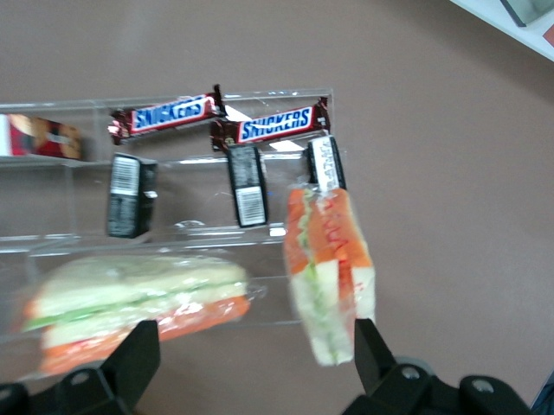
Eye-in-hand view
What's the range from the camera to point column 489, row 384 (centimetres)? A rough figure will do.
9
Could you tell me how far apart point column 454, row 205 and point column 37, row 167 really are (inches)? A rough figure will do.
22
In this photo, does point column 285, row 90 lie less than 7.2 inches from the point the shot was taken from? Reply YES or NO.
NO
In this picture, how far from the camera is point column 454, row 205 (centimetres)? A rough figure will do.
44
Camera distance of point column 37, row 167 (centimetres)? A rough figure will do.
43
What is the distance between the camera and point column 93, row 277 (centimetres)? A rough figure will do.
21
